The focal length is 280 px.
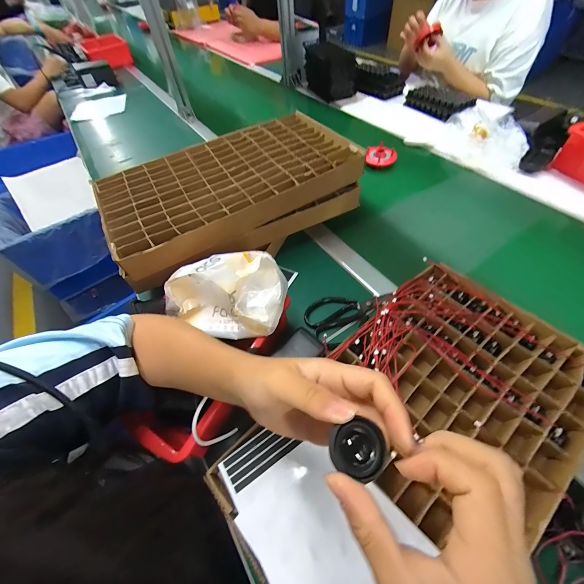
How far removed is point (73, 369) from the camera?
24.1 cm

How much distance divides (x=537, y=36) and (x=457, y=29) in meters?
0.29

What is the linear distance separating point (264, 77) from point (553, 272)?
4.832 ft

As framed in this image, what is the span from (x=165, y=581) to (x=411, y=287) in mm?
410

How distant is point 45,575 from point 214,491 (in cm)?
16.2

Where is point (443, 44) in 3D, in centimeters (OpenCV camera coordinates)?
(52.6, -85.9, 96.7)

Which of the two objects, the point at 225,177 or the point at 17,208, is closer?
the point at 225,177

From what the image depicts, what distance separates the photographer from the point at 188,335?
0.28m

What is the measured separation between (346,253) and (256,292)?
0.31 metres

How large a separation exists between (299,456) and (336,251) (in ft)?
1.33

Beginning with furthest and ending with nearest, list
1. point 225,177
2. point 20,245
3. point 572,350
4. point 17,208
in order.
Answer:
point 17,208 → point 20,245 → point 225,177 → point 572,350

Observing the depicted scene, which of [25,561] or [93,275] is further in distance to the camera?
[93,275]

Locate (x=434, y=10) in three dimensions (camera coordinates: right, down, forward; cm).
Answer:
(59.6, -117.7, 116.2)

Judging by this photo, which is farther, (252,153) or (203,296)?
(252,153)

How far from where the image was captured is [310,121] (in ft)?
1.93

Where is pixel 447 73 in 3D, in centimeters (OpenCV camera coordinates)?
(57.0, -80.2, 102.1)

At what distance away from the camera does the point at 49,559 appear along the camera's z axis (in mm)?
159

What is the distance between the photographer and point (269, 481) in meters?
0.30

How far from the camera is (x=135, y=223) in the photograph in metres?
0.42

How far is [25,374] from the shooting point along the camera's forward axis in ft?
0.70

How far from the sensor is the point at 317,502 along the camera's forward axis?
0.28 metres

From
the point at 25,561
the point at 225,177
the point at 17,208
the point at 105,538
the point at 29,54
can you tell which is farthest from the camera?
the point at 29,54

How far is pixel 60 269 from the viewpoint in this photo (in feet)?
3.44
